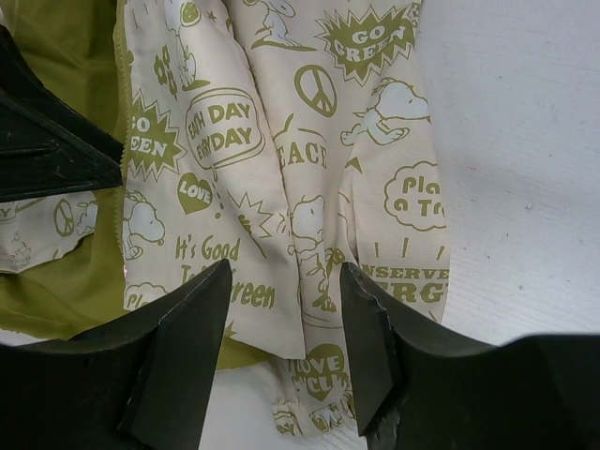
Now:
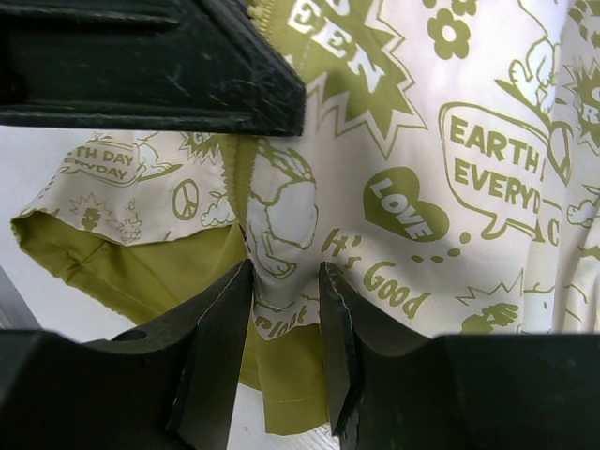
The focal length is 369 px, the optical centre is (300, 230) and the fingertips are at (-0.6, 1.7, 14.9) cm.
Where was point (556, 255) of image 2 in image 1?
[318, 170]
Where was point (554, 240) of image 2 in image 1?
[313, 159]
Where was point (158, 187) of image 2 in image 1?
[38, 213]
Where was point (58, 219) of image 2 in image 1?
out of view
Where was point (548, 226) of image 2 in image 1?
[306, 148]
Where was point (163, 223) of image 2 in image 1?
[50, 244]
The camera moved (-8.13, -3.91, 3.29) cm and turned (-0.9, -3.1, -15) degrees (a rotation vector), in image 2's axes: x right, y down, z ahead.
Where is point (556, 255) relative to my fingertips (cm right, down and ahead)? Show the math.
In image 1: (318, 170)
Lens distortion: small
Corrected for the turn = (318, 170) rotated by (0.9, 3.1, 15) degrees = (354, 173)
Disparity in x = 354 - 556 = -202 px
Pixels from centre = 354 - 300 = 54 px
Depth = (focal length * move right - pixels from centre * move ahead) / disparity = (369 * (-8.13) - 54 * 3.29) / (-202) = (-2999.97 - 177.66) / (-202) = -3177.63 / (-202) = 15.7 cm
Right of the camera ≈ 11.1 cm
Down from the camera ≈ 1.1 cm
From the fingertips = (right, down, depth) - fingertips = (11.1, 1.1, 15.7) - (-0.6, 1.7, 14.9) = (11.7, -0.6, 0.8) cm
Between the fingers? no
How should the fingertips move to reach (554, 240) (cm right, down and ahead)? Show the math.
In image 1: (313, 159)
Lens distortion: small
Corrected for the turn = (313, 159) rotated by (0.9, 3.1, 15) degrees = (352, 161)
Disparity in x = 352 - 554 = -202 px
Pixels from centre = 352 - 300 = 52 px
Depth = (focal length * move right - pixels from centre * move ahead) / disparity = (369 * (-8.13) - 52 * 3.29) / (-202) = (-2999.97 - 171.08) / (-202) = -3171.05 / (-202) = 15.7 cm
Right of the camera ≈ 11.0 cm
Down from the camera ≈ 0.4 cm
From the fingertips = (right, down, depth) - fingertips = (11.0, 0.4, 15.7) - (-0.6, 1.7, 14.9) = (11.6, -1.3, 0.8) cm
Between the fingers? no
